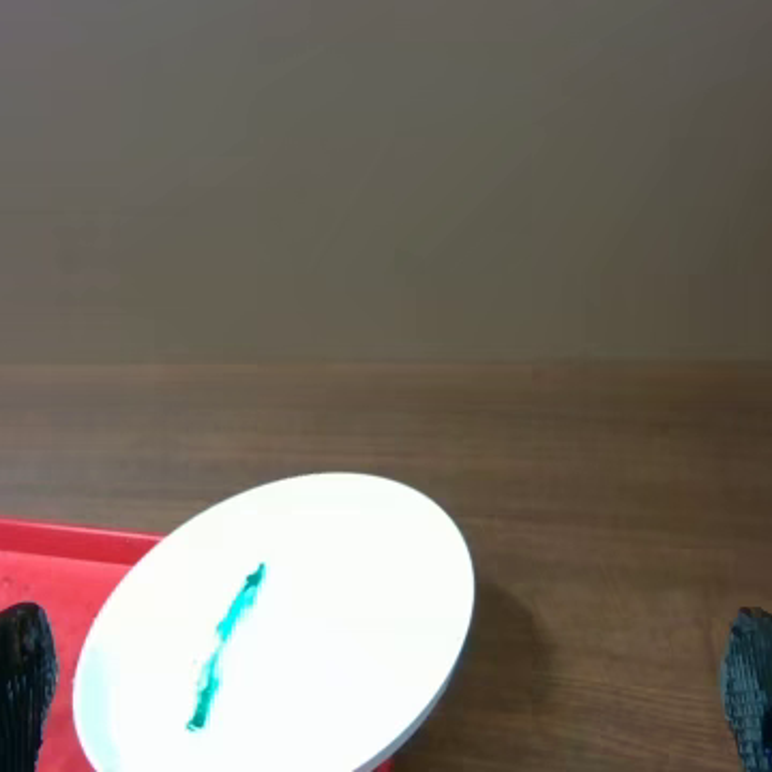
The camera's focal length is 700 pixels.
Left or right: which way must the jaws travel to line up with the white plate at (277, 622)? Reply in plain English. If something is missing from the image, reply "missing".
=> Should be left.
